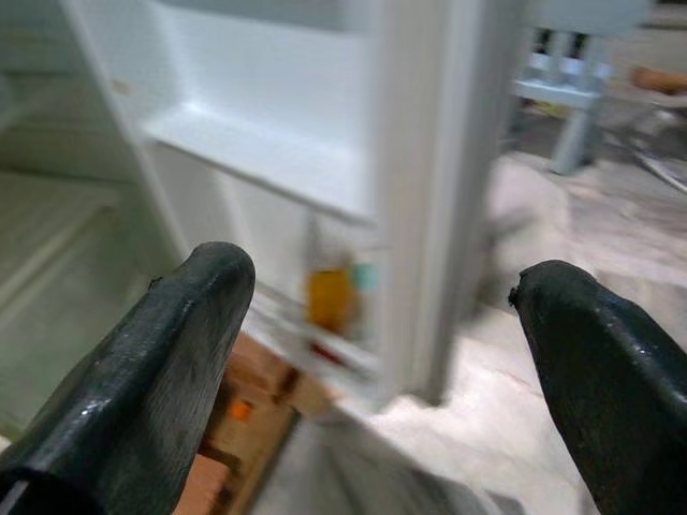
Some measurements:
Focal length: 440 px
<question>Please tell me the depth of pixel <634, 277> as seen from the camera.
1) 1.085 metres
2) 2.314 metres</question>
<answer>1)</answer>
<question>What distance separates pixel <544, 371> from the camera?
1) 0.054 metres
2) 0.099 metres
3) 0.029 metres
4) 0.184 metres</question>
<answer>2)</answer>
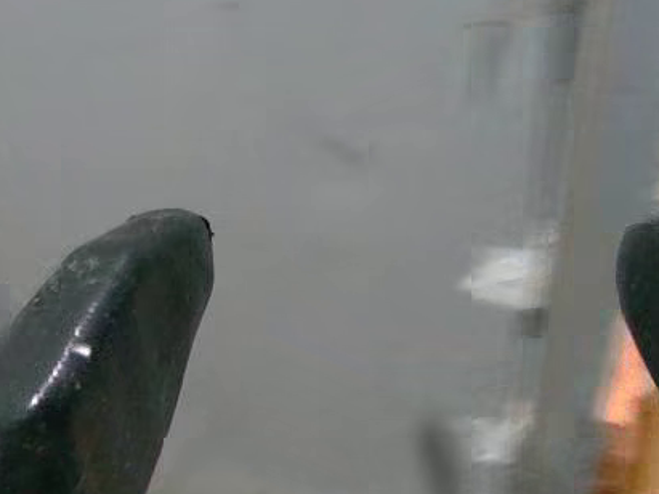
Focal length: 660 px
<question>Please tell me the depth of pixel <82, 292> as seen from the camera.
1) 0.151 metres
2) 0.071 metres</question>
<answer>2)</answer>
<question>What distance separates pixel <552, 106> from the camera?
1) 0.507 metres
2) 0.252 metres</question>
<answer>2)</answer>
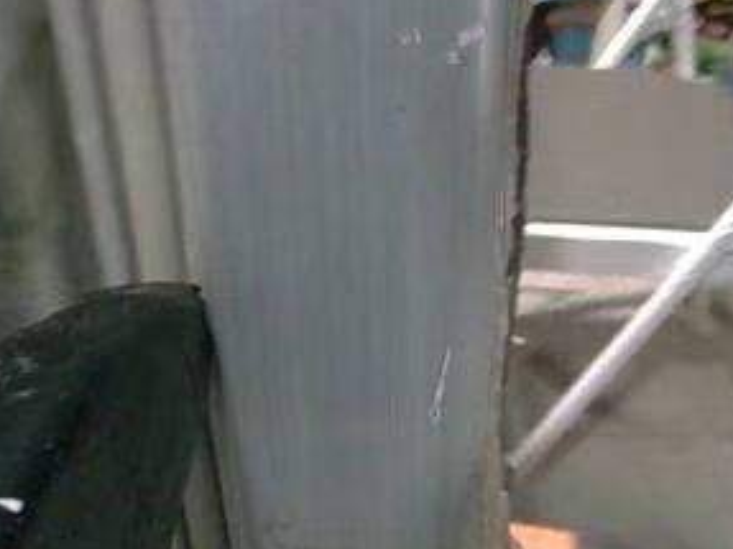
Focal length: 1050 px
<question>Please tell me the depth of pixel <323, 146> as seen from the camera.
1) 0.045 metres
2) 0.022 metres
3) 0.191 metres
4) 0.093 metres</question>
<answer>4)</answer>
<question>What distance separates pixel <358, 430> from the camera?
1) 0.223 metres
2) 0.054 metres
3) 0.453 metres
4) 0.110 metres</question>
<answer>4)</answer>
